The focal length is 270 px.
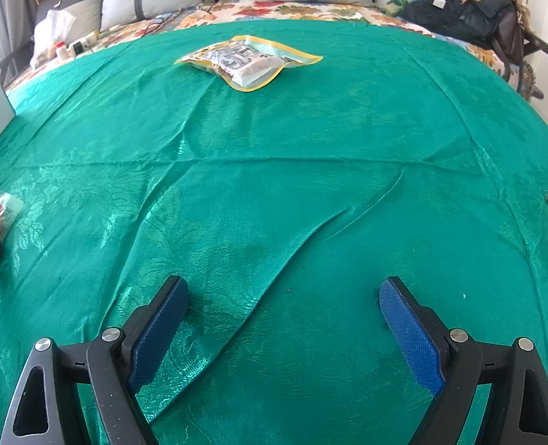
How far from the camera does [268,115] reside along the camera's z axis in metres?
0.191

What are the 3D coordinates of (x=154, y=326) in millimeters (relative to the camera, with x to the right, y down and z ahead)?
(-41, 36, 80)

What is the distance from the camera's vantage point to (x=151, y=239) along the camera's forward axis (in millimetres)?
134

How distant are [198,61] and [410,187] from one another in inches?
9.17

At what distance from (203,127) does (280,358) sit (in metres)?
0.163

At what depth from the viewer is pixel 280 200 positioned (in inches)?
5.70

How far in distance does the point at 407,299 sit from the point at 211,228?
0.326 feet

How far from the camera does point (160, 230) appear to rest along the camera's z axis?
0.137 meters

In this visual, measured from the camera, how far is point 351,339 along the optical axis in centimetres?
10.3

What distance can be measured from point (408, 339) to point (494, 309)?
7.2 centimetres

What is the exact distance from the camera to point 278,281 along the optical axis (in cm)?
11.9

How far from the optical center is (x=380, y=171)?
154 millimetres

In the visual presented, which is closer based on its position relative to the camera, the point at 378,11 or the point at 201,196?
the point at 201,196

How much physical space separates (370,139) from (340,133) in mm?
22

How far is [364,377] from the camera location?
0.093 m

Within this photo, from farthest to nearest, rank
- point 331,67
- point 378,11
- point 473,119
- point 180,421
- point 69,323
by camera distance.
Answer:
1. point 378,11
2. point 331,67
3. point 473,119
4. point 69,323
5. point 180,421

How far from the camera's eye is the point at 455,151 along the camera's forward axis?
0.164m

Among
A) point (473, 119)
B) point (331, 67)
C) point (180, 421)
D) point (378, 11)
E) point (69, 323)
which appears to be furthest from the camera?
point (378, 11)

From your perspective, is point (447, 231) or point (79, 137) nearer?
point (447, 231)

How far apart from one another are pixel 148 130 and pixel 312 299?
17.9 cm

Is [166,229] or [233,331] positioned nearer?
[233,331]

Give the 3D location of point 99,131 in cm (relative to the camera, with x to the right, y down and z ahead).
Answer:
(-16.5, -8.2, 20.0)

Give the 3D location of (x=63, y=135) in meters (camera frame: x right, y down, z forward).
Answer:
(-0.225, -0.088, 0.207)
